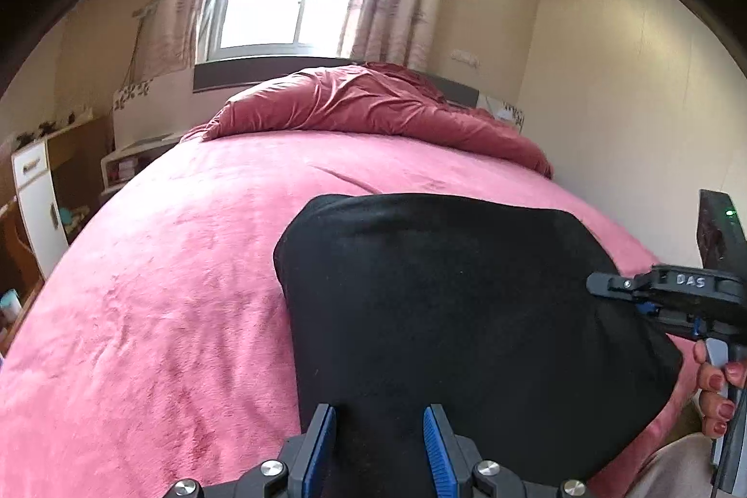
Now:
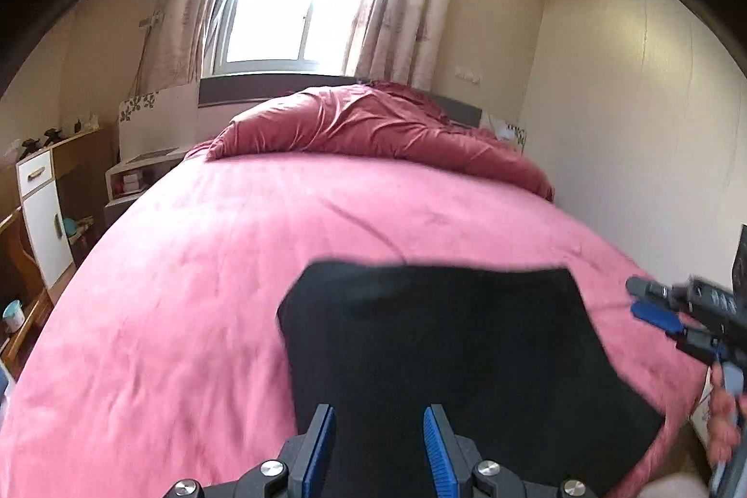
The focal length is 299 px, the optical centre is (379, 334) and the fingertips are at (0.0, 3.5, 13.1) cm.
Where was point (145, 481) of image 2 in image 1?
[124, 433]
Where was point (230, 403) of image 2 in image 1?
[220, 348]
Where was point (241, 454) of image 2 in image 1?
[229, 396]
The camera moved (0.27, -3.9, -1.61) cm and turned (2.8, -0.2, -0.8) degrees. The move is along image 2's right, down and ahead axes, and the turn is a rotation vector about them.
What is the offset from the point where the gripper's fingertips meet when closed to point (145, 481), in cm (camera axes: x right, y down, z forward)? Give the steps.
Match in image 1: (124, 433)
Lens distortion: too large to triangulate
Depth ≈ 15.1 cm
Right of the camera ≈ -17.5 cm
Down from the camera ≈ 10.9 cm
From the fingertips = (right, down, depth) - fingertips = (-17.5, 10.9, 15.1) - (0.0, 3.5, 13.1) = (-17.5, 7.4, 2.0) cm
Between the fingers? no
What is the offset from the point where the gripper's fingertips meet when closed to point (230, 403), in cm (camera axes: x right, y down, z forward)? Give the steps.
Match in image 1: (220, 348)
Lens distortion: too large to triangulate
Depth ≈ 21.9 cm
Right of the camera ≈ -12.2 cm
Down from the camera ≈ 5.6 cm
From the fingertips = (right, down, depth) - fingertips = (-12.2, 5.6, 21.9) - (0.0, 3.5, 13.1) = (-12.2, 2.1, 8.8) cm
Between the fingers? no
